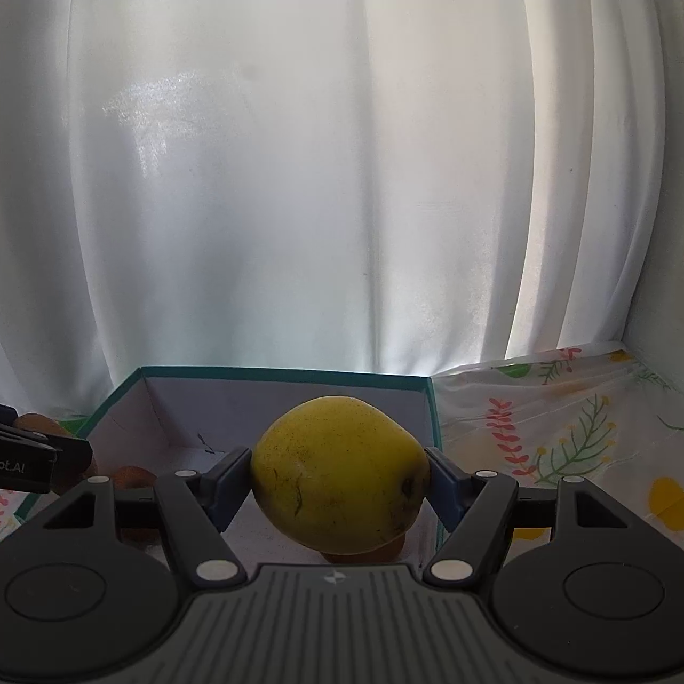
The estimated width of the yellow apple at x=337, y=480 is 0.053 m.
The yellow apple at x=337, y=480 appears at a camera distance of 0.106 m.
